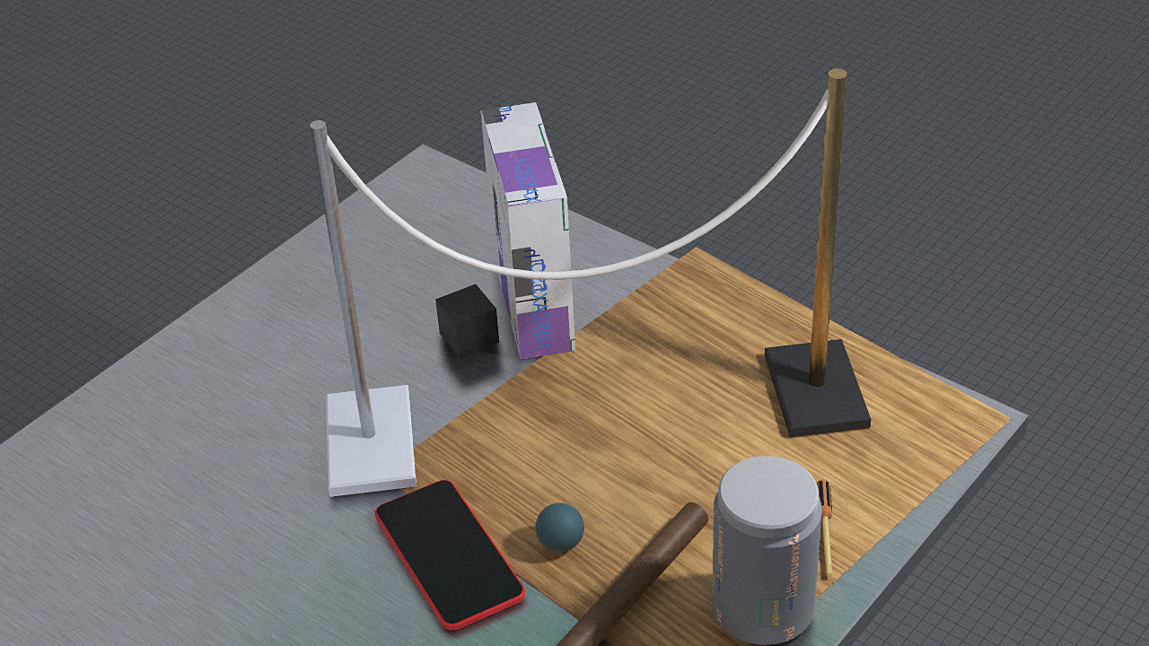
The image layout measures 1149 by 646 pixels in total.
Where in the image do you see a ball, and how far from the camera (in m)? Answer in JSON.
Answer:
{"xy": [559, 527], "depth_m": 1.507}

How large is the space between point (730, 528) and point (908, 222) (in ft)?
5.48

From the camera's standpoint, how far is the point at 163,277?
9.591ft

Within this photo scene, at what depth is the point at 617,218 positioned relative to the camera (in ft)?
9.82

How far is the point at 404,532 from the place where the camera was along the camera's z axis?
1549 mm

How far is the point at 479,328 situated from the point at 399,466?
18.7cm

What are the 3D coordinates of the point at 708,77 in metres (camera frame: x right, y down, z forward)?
(0.254, -0.464, 3.311)

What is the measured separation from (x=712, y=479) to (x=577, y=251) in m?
0.36

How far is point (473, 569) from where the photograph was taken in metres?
1.51

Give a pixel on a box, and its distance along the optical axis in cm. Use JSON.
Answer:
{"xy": [529, 228], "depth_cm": 162.3}

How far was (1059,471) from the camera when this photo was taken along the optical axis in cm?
250.6

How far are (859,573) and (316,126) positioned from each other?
59.4 cm

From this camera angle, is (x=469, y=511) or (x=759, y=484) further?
(x=469, y=511)

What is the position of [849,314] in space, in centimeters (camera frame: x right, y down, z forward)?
(43.7, -1.4, 278.2)

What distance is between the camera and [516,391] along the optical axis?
169.3 centimetres

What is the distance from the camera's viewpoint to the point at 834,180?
4.924 feet

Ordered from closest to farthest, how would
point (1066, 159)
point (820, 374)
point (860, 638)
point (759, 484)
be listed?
point (759, 484), point (820, 374), point (860, 638), point (1066, 159)

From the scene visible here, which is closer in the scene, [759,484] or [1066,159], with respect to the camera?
[759,484]

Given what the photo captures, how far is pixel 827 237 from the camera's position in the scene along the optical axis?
1541 millimetres
